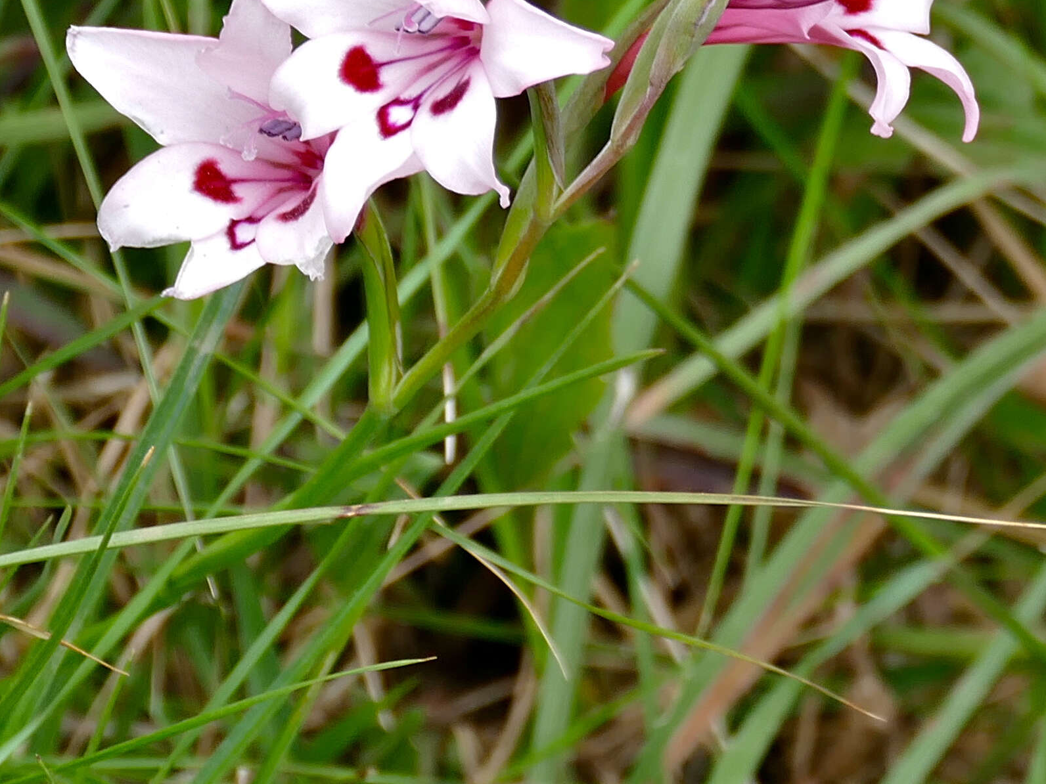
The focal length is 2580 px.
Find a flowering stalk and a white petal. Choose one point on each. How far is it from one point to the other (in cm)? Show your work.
Flowering stalk: at (503, 272), depth ≈ 31.0 cm
White petal: at (158, 83), depth ≈ 31.6 cm
Gap across the image ≈ 4.8 cm
Depth gap = 31.6 - 31.0 = 0.6 cm
Distance = sqrt(gap across the image^2 + depth gap^2) = sqrt(4.8^2 + 0.6^2) = 4.8 cm
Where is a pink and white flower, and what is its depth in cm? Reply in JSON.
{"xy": [401, 60], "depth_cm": 30.0}
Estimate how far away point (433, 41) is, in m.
0.305
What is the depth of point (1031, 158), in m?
0.483
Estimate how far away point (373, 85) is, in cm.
29.5
